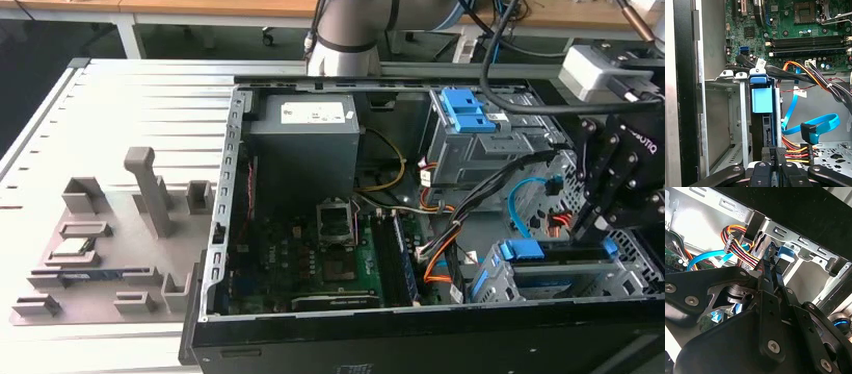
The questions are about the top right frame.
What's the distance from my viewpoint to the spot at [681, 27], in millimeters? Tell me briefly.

The spot at [681, 27] has a depth from the camera of 157mm.

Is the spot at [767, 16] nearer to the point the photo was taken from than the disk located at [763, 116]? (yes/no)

No.

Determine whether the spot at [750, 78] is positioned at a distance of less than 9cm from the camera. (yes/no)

No.

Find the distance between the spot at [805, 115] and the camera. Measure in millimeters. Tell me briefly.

Relative to the camera, the spot at [805, 115] sits at a depth of 316mm.

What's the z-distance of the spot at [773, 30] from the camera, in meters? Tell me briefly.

From where the picture was taken, the spot at [773, 30] is about 0.304m away.

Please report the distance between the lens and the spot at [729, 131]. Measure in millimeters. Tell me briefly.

The z-distance from the camera to the spot at [729, 131] is 318mm.

